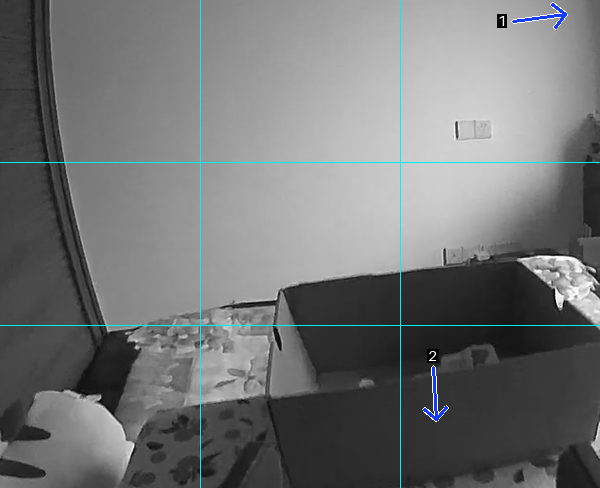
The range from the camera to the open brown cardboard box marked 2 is 1.2 feet.
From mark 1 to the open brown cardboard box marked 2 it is 7.5 feet.
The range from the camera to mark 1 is 6.3 feet.
